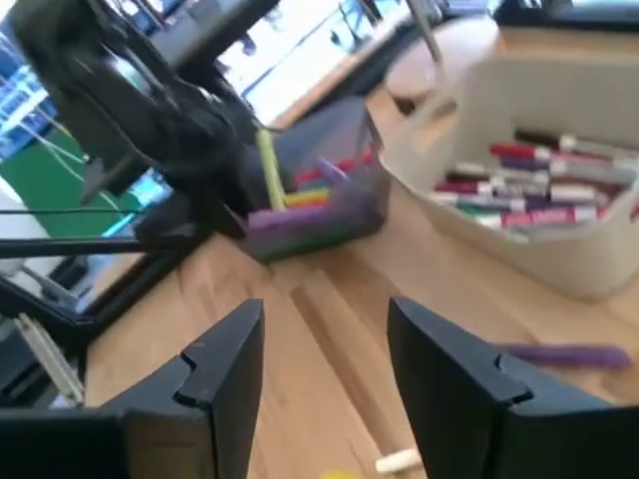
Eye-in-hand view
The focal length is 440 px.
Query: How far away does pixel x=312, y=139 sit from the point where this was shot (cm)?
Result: Pixel x=312, y=139 is at a depth of 50.9 cm.
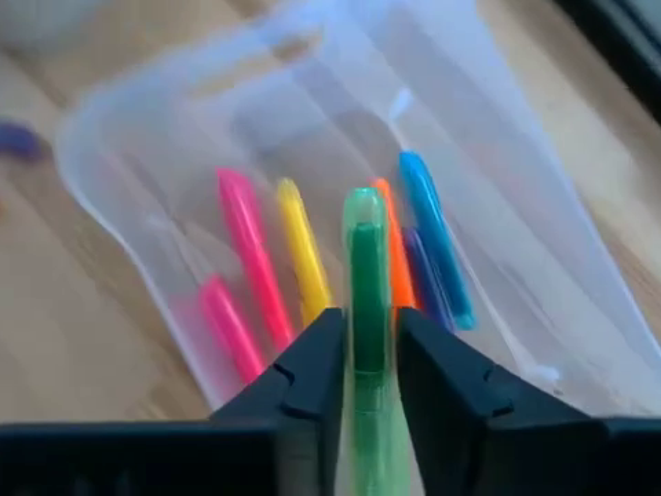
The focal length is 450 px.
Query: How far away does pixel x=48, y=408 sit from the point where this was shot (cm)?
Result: Pixel x=48, y=408 is at a depth of 19.2 cm.
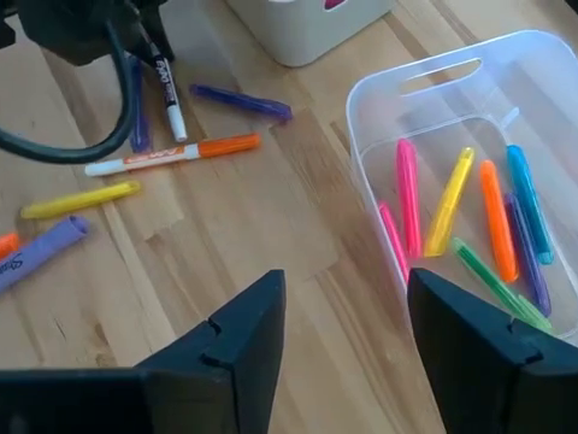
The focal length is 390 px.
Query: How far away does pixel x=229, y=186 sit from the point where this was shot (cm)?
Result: Pixel x=229, y=186 is at a depth of 30.2 cm.
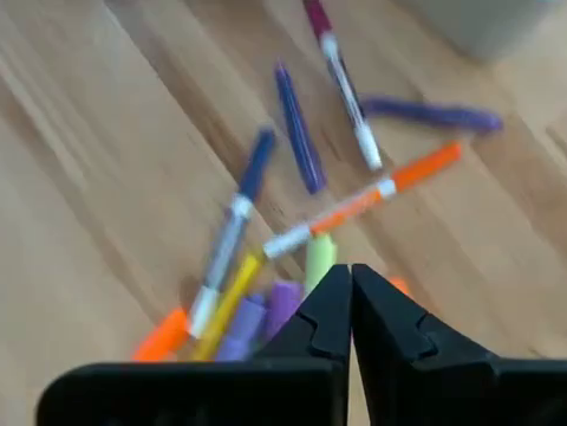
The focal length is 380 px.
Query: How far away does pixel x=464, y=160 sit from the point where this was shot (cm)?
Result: Pixel x=464, y=160 is at a depth of 23.3 cm.
